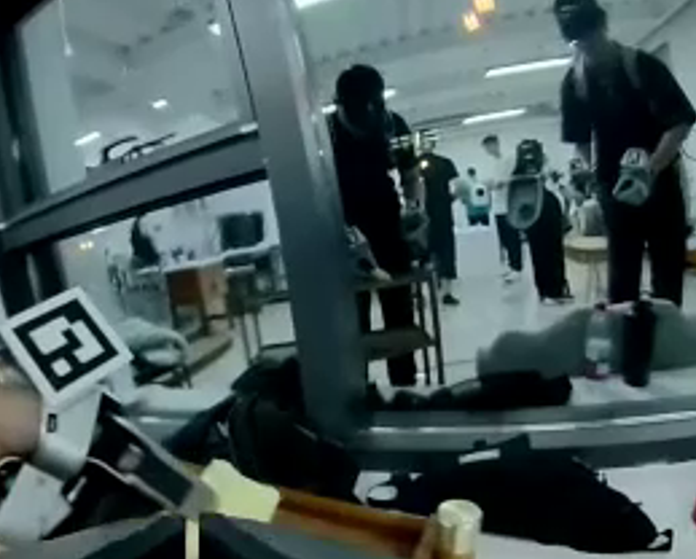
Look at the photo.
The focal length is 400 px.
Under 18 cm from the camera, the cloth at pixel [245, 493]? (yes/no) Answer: No
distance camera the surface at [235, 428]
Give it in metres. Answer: The depth is 0.734 m.
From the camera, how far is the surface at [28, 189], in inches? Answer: Around 38.0 in.
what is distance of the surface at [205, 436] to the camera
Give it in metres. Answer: It's 0.734 m away.
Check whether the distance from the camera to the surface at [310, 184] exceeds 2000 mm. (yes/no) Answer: No
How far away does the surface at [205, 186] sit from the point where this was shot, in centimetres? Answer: Looks like 78.2 cm.
